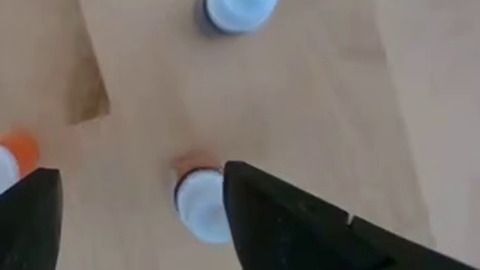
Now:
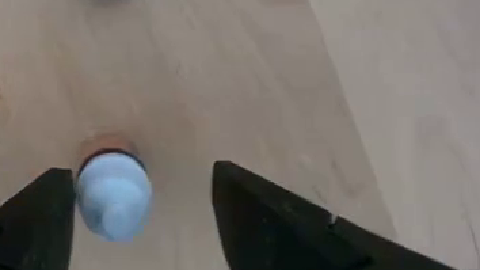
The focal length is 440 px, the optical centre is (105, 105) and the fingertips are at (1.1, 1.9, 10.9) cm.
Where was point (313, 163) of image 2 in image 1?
[373, 196]
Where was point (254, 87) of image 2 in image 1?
[328, 126]
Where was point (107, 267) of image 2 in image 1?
[184, 265]
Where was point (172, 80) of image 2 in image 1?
[258, 113]
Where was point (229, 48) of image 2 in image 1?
[311, 91]
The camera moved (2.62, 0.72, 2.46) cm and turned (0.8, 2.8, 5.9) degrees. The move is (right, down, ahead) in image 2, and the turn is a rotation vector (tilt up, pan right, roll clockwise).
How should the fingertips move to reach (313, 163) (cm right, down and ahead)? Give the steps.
Same point in image 1: (373, 196)
Lens distortion: small
Corrected for the turn = (373, 196) rotated by (-0.8, -2.8, -5.9) degrees = (353, 173)
Parallax in x = 353 - 313 = 40 px
Pixels from centre = 353 - 105 = 248 px
Depth = (focal length * move right - pixels from centre * move ahead) / parallax = (440 * 2.62 - 248 * 2.46) / 40 = (1152.8 - 610.08) / 40 = 542.72 / 40 = 13.6 cm
Right of the camera = (x - centre x) * depth / focal length = (313 - 105) * 13.6 / 440 = 6.4 cm
Down from the camera = (y - centre y) * depth / focal length = (163 - 105) * 13.6 / 440 = 1.8 cm
Offset = (right, down, depth) - fingertips = (6.4, 1.8, 13.6) - (1.1, 1.9, 10.9) = (5.3, -0.1, 2.7) cm
If I closed now, would that point be between the fingertips? no
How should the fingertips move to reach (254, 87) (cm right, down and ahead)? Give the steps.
Same point in image 1: (328, 126)
Lens distortion: small
Corrected for the turn = (328, 126) rotated by (-0.8, -2.8, -5.9) degrees = (303, 110)
Parallax in x = 303 - 254 = 49 px
Pixels from centre = 303 - 105 = 198 px
Depth = (focal length * move right - pixels from centre * move ahead) / parallax = (440 * 2.62 - 198 * 2.46) / 49 = (1152.8 - 487.08) / 49 = 665.72 / 49 = 13.6 cm
Right of the camera = (x - centre x) * depth / focal length = (254 - 105) * 13.6 / 440 = 4.6 cm
Down from the camera = (y - centre y) * depth / focal length = (87 - 105) * 13.6 / 440 = -0.6 cm
Offset = (right, down, depth) - fingertips = (4.6, -0.6, 13.6) - (1.1, 1.9, 10.9) = (3.5, -2.5, 2.7) cm
If I closed now, would that point be between the fingertips? no
